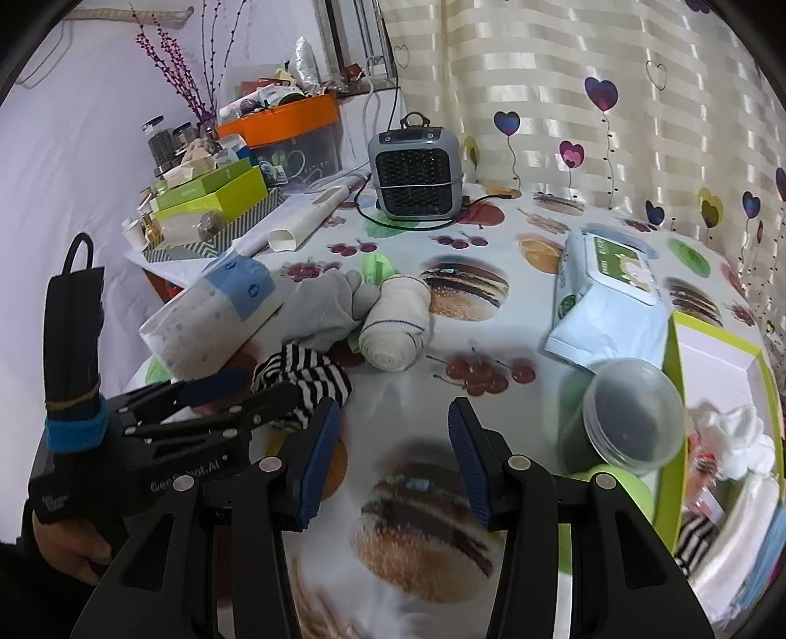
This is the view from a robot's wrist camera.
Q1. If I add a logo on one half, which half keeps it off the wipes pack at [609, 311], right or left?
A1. left

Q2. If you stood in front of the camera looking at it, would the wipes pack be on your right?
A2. no

